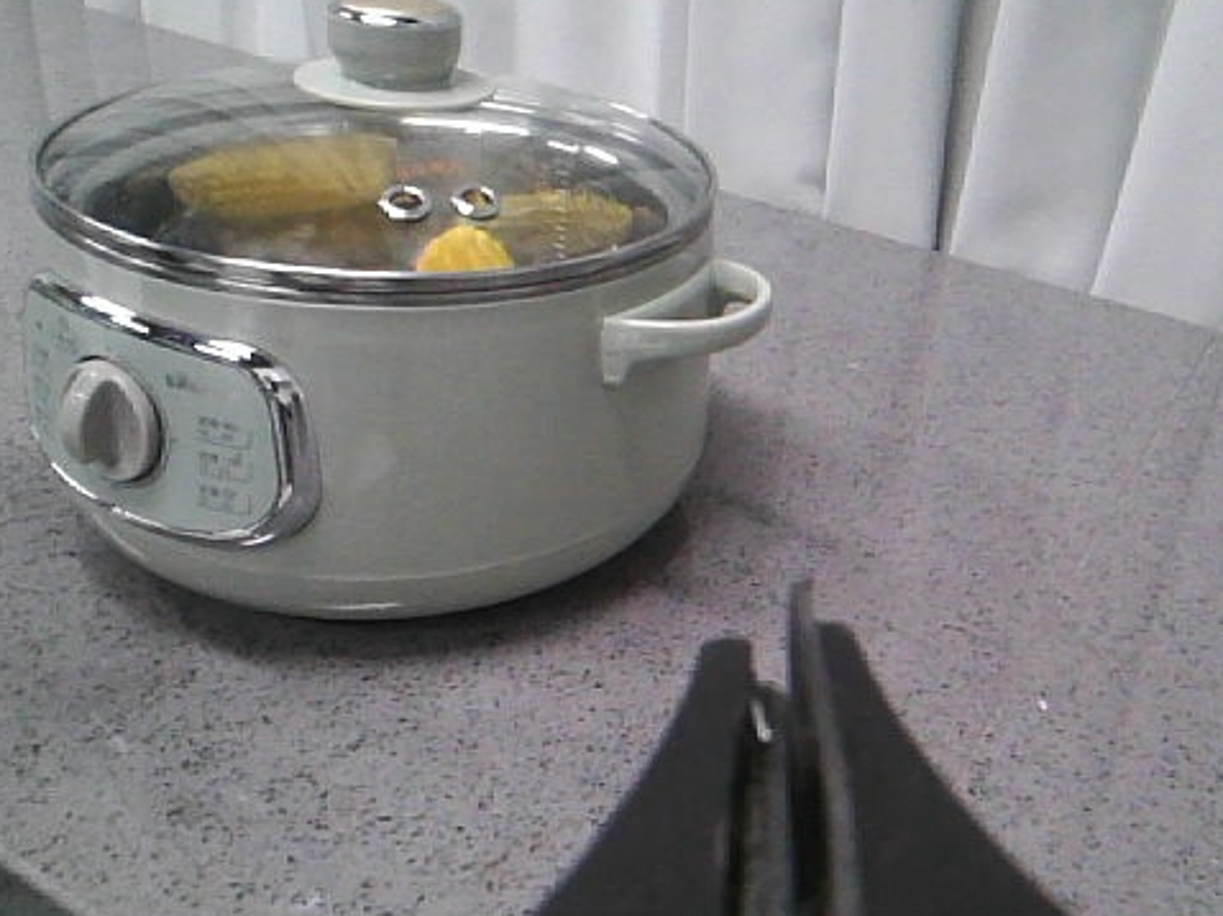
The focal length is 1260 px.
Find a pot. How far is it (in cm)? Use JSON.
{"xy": [382, 313], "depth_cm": 37.2}
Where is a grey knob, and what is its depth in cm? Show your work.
Location: (392, 42)
Edges: (328, 40), (459, 40)
Span in pixels = 459 − 328 = 131 px
Actual span ≈ 4.5 cm
Depth = focal length × actual span / span in pixels = 1260 × 4.5 / 131 = 43.3 cm
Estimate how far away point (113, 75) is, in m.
0.995
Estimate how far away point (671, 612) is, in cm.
47.2
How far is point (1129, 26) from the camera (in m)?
0.750
